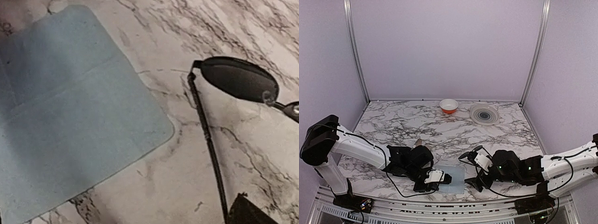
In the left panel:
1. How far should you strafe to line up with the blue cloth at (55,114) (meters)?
0.040 m to the left
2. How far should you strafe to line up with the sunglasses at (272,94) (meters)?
0.107 m to the right
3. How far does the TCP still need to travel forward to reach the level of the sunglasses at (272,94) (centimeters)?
~8.4 cm
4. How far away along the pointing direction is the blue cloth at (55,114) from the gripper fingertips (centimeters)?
~9.8 cm
